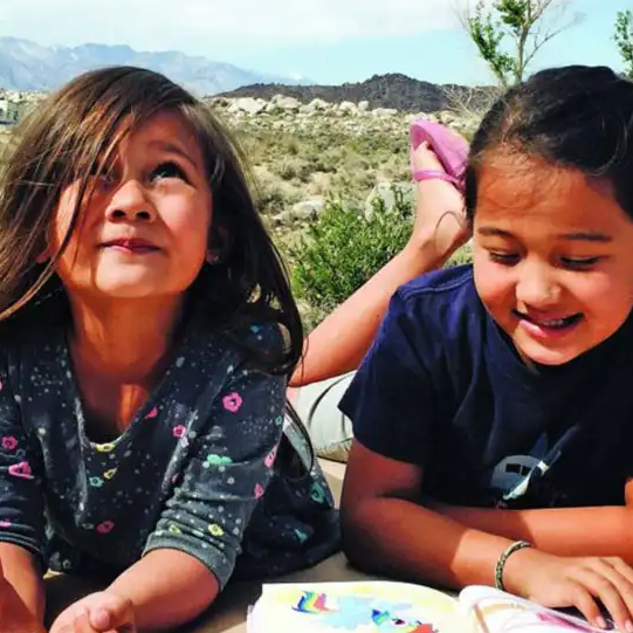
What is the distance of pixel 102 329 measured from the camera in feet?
7.01

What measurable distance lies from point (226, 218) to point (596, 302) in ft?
2.27

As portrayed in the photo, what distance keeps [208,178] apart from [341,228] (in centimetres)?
688

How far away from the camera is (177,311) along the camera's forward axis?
2.22m

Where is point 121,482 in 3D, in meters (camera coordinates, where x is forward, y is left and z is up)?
(2.12, 0.34, -0.28)

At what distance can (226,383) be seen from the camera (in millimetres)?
2108

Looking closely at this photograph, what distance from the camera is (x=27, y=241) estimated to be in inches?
83.0

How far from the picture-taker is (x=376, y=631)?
1921 mm

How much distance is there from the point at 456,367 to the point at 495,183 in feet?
1.27

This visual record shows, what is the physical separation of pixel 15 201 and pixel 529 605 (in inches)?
42.9

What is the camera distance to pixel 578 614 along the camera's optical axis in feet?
6.57

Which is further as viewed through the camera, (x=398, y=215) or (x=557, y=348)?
(x=398, y=215)

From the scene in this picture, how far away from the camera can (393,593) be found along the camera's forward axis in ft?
6.82

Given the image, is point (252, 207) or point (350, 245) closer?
point (252, 207)

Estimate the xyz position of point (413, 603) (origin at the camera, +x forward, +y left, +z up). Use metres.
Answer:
(2.04, -0.16, -0.47)

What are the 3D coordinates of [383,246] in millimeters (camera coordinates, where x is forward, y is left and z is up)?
(8980, -491, 518)

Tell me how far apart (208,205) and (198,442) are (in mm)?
405

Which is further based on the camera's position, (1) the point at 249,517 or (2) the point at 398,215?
(2) the point at 398,215

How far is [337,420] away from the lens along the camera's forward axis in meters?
3.47

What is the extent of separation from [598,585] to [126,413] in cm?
84

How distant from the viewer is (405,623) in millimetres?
1951
